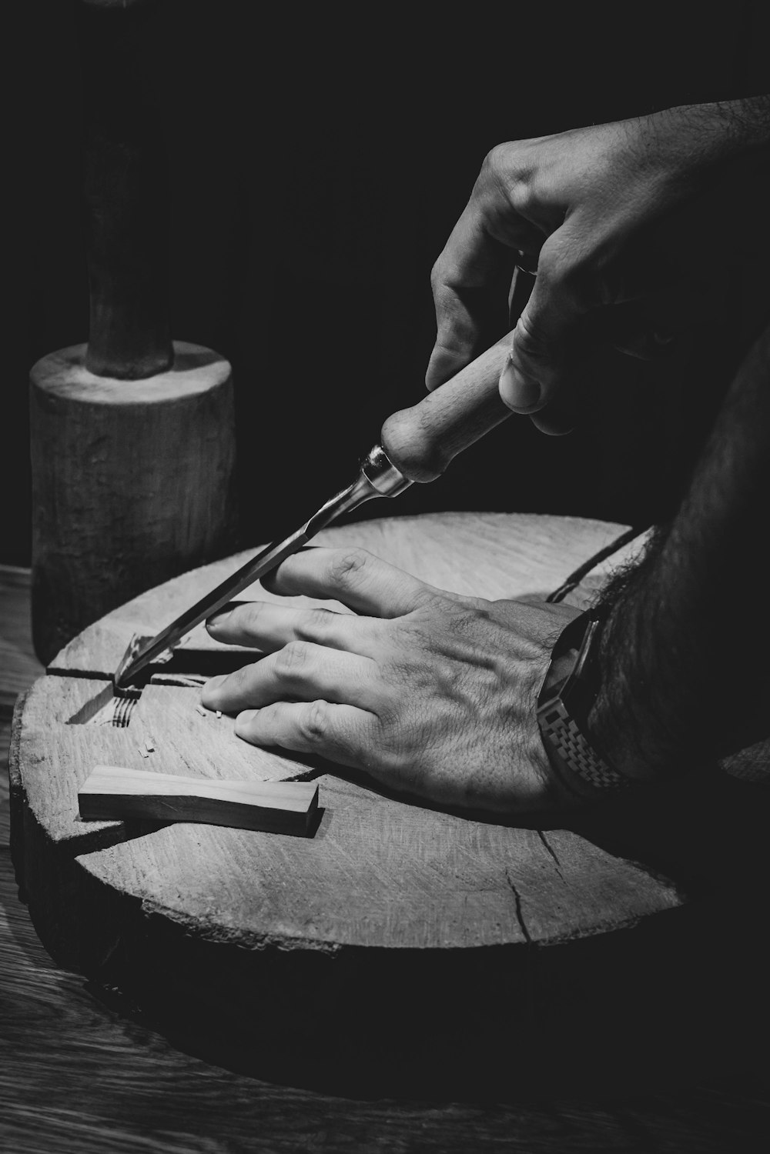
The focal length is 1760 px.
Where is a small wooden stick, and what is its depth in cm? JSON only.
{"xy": [198, 800], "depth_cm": 87.3}
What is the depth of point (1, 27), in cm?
129.8
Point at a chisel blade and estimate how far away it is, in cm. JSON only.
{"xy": [268, 561], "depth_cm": 100.3}
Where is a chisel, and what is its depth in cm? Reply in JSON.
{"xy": [378, 475], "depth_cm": 94.9}
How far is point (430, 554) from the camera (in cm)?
115.1
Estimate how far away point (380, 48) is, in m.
1.26
